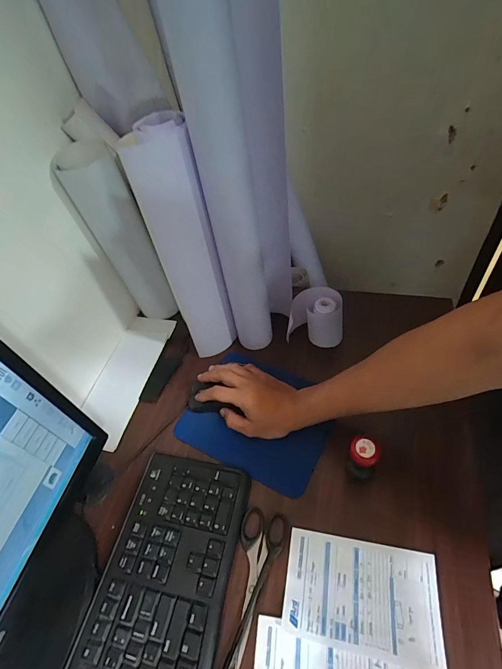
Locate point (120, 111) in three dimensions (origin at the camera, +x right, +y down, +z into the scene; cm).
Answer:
(-18.7, -32.0, 50.9)

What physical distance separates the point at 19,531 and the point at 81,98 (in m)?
0.554

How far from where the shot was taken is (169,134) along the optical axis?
38.0 cm

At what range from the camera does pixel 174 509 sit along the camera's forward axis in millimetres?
460

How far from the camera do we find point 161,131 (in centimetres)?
37.9

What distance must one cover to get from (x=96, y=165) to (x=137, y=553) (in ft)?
1.606

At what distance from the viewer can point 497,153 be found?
2.394ft

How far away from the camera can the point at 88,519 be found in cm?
48.6

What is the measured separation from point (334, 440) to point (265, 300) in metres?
0.356

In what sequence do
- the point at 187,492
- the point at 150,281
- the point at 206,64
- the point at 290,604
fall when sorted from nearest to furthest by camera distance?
the point at 206,64 → the point at 290,604 → the point at 187,492 → the point at 150,281

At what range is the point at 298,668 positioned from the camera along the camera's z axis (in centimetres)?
36.5

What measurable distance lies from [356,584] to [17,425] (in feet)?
1.320

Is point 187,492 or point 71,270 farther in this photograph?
point 71,270

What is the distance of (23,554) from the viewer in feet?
1.215

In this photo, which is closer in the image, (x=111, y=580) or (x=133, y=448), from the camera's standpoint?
(x=111, y=580)

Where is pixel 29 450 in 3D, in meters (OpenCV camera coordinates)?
(-0.228, 0.119, 0.365)

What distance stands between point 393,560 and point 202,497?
240mm

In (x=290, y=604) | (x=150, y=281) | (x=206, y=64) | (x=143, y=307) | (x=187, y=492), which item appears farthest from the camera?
(x=143, y=307)

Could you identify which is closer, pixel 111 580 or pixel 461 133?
pixel 111 580

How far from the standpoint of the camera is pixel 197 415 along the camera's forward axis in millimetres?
559

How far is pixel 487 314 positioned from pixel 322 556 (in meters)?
0.327

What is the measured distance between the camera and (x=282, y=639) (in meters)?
0.379

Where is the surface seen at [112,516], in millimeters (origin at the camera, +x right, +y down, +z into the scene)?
(-187, 245, 477)
